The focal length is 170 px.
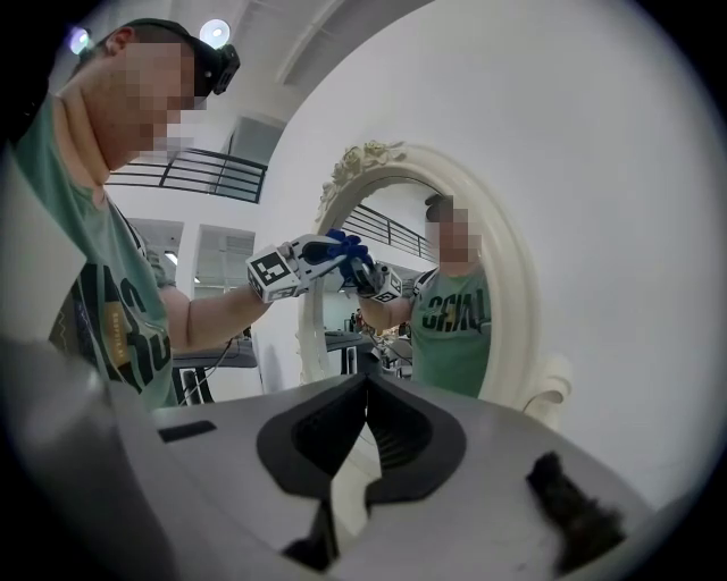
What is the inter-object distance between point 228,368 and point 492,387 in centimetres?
92.9

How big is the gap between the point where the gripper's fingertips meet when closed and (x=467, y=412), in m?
0.070

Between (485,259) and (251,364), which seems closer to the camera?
(485,259)

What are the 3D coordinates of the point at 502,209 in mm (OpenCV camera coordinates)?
(142, -83, 143)

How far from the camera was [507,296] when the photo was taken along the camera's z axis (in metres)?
0.139

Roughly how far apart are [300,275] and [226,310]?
0.561 ft

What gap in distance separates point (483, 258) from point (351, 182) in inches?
12.68

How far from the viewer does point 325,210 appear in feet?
1.381

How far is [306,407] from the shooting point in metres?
0.061

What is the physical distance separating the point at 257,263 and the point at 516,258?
1.165 ft

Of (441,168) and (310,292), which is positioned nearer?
(441,168)

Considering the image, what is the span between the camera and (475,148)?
16.1 centimetres

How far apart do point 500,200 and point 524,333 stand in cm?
13.8

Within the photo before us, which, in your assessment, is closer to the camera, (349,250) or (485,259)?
(485,259)

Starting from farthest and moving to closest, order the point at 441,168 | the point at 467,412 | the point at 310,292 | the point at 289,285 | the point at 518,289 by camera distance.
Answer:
the point at 310,292 → the point at 289,285 → the point at 441,168 → the point at 518,289 → the point at 467,412

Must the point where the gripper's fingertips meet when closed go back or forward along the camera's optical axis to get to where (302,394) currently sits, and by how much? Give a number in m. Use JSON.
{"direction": "back", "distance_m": 0.034}

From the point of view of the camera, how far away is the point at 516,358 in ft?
0.418

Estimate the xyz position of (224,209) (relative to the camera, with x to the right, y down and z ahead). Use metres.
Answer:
(-2.067, -1.146, 1.923)

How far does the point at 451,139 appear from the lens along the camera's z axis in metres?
0.183

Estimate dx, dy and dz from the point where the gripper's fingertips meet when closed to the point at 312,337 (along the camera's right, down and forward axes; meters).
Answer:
(-0.159, 0.097, 0.391)

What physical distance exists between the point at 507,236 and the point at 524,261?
0.099 feet

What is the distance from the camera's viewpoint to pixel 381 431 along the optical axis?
0.088 m

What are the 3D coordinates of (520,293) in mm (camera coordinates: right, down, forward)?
(144, 5, 130)

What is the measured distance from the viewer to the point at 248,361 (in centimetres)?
69.7

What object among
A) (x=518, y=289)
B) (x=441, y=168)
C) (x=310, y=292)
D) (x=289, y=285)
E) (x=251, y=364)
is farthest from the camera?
(x=251, y=364)

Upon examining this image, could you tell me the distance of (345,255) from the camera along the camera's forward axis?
14.55 inches

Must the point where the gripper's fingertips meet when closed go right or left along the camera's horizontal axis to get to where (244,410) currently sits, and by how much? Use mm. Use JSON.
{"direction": "left", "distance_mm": 42}
